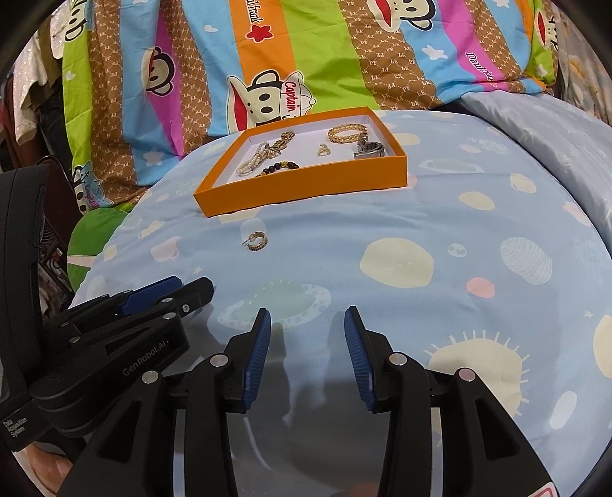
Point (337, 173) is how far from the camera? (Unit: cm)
19.5 cm

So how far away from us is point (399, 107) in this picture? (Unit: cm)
41.4 cm

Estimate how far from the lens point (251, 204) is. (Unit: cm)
22.4 cm

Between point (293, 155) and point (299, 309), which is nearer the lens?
point (299, 309)

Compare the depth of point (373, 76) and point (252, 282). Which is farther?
point (373, 76)

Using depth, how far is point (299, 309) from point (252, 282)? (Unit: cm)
4.4 cm

